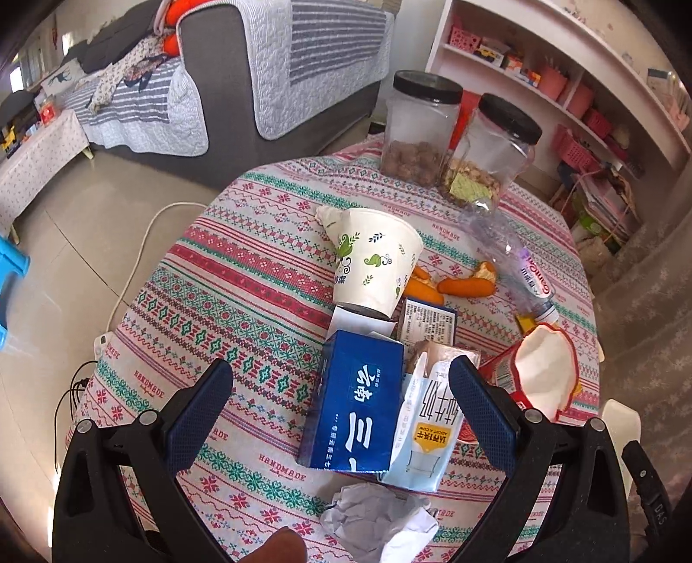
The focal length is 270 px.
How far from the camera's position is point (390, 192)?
348 millimetres

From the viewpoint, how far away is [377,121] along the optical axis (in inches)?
37.21

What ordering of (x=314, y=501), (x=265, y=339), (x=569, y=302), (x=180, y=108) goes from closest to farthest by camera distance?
(x=314, y=501) → (x=265, y=339) → (x=569, y=302) → (x=180, y=108)

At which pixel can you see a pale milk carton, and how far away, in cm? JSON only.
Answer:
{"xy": [426, 433], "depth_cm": 17.1}

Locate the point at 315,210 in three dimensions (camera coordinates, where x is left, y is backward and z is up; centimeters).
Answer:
(3.1, -30.9, 9.1)

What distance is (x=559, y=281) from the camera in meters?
0.312

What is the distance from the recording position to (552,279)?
31.2cm

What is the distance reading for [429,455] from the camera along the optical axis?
0.531 feet

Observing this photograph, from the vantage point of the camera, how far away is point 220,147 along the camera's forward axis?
478 mm

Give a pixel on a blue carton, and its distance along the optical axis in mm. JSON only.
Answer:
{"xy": [358, 398], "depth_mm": 175}

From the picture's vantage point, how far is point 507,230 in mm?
270

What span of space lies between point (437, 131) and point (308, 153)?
47.0 cm

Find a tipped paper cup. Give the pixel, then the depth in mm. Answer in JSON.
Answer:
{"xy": [376, 264], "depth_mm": 208}

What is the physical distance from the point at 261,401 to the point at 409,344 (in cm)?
13.6

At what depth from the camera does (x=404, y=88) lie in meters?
0.250

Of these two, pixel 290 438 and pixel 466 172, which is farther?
pixel 466 172

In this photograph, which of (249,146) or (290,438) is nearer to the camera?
(290,438)

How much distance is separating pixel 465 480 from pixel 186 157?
813 millimetres

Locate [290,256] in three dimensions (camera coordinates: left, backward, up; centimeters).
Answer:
(5.3, -27.3, 3.1)

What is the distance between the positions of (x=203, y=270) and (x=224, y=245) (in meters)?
0.035

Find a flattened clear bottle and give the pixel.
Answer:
[510, 251]
